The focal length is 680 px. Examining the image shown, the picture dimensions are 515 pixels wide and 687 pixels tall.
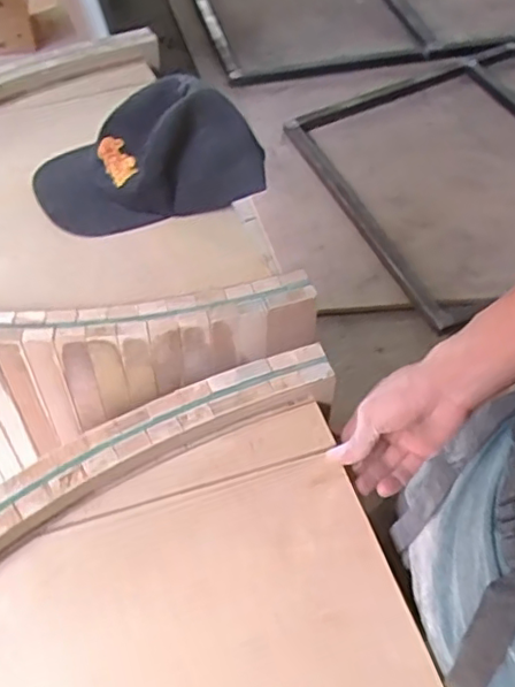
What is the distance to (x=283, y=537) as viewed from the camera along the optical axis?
1.884ft

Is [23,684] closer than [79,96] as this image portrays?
Yes

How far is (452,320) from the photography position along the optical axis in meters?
2.00

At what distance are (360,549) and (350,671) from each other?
9.4 cm

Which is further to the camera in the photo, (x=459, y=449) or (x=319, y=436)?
(x=319, y=436)

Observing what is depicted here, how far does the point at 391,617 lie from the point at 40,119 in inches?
34.72

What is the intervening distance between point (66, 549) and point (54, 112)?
73.8 centimetres

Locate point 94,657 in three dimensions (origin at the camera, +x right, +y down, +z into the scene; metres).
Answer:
(-0.123, 0.238, 0.514)

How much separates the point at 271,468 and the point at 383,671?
0.19 m

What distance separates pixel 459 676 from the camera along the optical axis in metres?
0.47

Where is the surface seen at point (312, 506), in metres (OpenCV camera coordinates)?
(0.047, 0.141, 0.591)

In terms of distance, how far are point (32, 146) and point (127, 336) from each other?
0.53 meters

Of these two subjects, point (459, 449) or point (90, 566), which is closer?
point (459, 449)

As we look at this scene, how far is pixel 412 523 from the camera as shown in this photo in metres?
0.57

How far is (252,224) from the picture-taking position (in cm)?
216.6

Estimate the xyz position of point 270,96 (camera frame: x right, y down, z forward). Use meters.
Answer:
(0.052, -0.979, 2.686)

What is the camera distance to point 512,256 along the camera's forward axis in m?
2.18

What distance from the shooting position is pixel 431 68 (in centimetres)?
263.9

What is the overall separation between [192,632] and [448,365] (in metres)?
0.29

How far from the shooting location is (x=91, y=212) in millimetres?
817

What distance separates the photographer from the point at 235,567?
0.56 metres

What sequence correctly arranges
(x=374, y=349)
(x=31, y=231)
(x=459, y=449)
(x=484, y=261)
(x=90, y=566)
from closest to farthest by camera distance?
(x=459, y=449) → (x=90, y=566) → (x=31, y=231) → (x=374, y=349) → (x=484, y=261)

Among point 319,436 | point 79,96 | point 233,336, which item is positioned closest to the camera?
point 319,436
